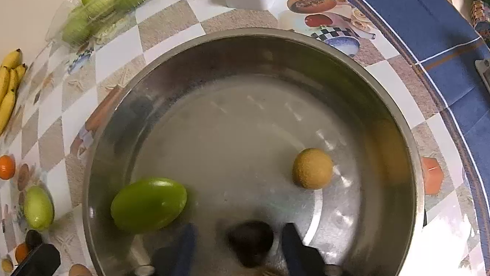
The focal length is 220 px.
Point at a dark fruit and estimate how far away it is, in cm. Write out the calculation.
Pixel: (252, 243)
Opposite edges: (234, 254), (272, 227)
Size in the image = √((272 - 234)² + (254 - 227)²) = 47 px
Real size ≈ 2.7 cm
Distance from the camera = focal length × real size / size in the image = 220 × 2.7 / 47 = 12.6 cm
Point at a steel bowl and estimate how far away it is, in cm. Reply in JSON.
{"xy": [409, 154], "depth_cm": 10.3}
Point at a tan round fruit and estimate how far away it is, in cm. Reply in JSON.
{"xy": [312, 168], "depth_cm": 12.5}
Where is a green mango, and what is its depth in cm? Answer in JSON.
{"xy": [148, 204], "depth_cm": 13.6}
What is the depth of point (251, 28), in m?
0.14
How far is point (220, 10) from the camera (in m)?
0.19
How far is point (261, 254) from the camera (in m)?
0.12
